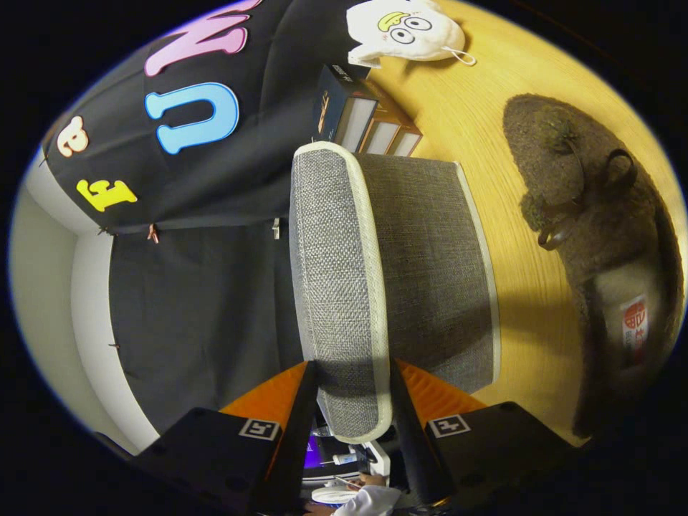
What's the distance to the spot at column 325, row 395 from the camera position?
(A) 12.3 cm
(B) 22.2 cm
A
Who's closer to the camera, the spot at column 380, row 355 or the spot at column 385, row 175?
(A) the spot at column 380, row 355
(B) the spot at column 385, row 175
A
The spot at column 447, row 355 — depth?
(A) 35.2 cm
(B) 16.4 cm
B
